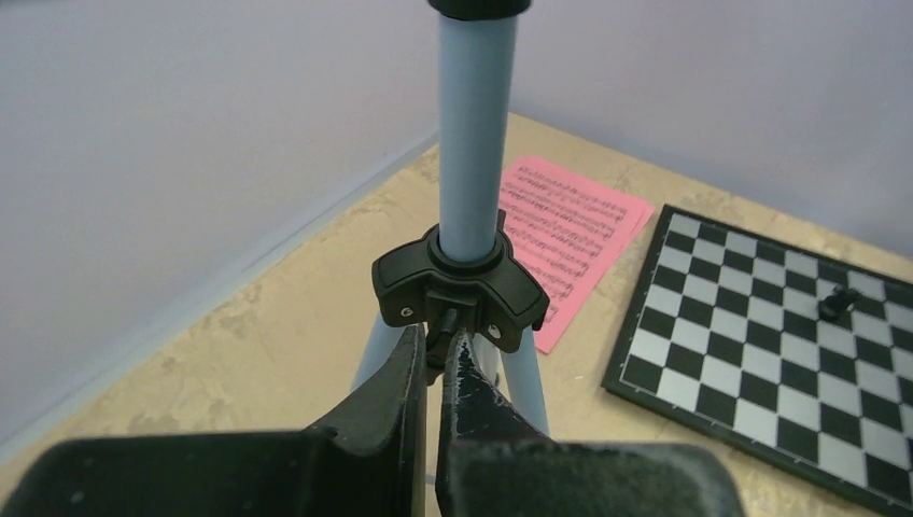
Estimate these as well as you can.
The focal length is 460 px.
Operator: Is the small black knob at pixel (447, 324) left or right of the gripper, and by how much? Use inches. Leave out the unit. Count right as positive.
Robot: +0.1
Operator: Is the pole at pixel (475, 129) left or right of the gripper, and by how much? Use inches. Leave out the unit. Use signs: + is right.
Robot: +0.4
Operator: Is the black collar at pixel (457, 282) left or right of the gripper, and by how much? Use inches. Leave out the unit. Use signs: + is right.
Robot: +0.2
Operator: Still short of the pole at pixel (475, 129) after the jaws advance 2 inches straight ahead?
Robot: No
Operator: Determine the axial distance between the fingertips and the small black knob at pixel (447, 324). Use inches. Leave out the unit.
Robot: 0.2
